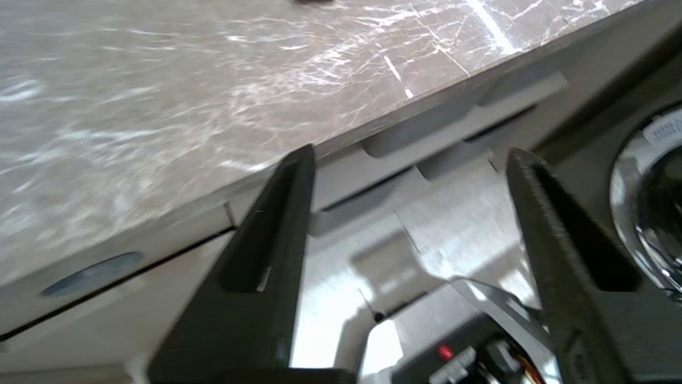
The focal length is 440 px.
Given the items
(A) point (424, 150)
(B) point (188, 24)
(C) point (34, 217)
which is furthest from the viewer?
(A) point (424, 150)

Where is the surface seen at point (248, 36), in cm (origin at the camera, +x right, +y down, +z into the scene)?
(-8.7, -14.8, 41.9)

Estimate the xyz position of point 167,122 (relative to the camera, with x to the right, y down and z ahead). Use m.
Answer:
(-0.143, -0.058, 0.376)

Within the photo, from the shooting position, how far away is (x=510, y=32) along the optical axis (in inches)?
18.08

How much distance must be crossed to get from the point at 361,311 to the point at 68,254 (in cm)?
94.5

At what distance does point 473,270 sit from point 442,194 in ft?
0.814

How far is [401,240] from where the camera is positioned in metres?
1.277

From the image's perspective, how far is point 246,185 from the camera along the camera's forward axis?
14.57 inches

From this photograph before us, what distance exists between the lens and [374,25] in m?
0.443

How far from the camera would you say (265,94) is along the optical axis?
1.304ft

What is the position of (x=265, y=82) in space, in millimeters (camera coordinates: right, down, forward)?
(-67, -100, 403)

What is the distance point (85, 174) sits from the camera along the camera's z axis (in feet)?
1.154

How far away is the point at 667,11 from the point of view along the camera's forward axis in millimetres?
677

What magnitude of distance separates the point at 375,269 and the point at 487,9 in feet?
2.892

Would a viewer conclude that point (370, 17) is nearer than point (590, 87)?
Yes

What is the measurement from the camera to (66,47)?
0.392 meters

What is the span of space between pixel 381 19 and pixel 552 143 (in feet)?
2.724

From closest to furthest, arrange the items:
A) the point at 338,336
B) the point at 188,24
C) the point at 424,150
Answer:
1. the point at 188,24
2. the point at 424,150
3. the point at 338,336

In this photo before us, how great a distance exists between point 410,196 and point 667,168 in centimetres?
66.3

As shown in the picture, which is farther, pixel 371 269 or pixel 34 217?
pixel 371 269

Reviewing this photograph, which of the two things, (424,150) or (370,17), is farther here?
(424,150)

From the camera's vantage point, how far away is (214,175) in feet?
1.189

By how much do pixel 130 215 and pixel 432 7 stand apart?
1.169 feet
